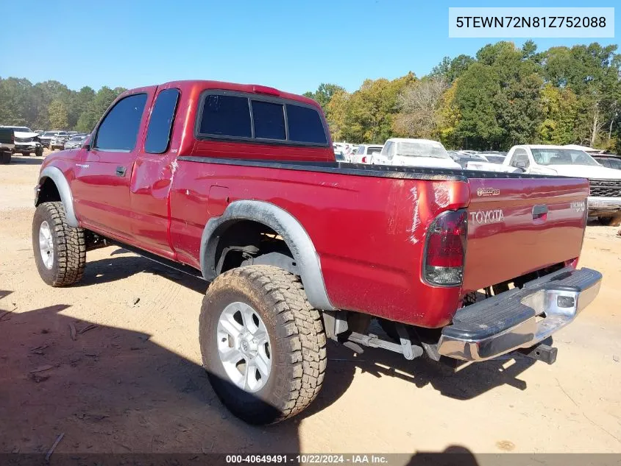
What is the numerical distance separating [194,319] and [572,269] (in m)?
3.14

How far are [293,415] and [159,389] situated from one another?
1.09 metres

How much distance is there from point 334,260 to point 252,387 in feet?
3.14

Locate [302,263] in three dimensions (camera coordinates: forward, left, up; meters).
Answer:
(2.54, 0.04, -0.16)

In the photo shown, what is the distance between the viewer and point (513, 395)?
11.0 ft

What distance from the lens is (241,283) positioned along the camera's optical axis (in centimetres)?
276

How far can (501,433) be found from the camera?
2880 mm

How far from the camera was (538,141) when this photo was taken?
4846cm

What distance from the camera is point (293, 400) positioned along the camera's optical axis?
8.41ft

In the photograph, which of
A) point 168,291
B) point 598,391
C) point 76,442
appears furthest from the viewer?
point 168,291

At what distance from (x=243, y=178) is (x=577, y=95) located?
63540mm

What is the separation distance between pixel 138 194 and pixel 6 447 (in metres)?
1.88

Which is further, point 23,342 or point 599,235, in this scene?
point 599,235

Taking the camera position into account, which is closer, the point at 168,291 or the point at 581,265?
the point at 168,291

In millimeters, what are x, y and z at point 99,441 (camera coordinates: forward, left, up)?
(2647, 1149, -1134)

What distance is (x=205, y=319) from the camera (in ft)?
9.98

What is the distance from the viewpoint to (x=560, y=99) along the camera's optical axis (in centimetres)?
4968

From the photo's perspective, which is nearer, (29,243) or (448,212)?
(448,212)

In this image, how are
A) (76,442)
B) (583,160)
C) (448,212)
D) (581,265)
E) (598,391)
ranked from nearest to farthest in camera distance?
(448,212) → (76,442) → (598,391) → (581,265) → (583,160)

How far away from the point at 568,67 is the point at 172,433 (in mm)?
80637

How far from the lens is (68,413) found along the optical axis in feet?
9.52

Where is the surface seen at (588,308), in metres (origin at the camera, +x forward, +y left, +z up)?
(5.30, -3.03, -0.83)

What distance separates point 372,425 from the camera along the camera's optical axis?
115 inches
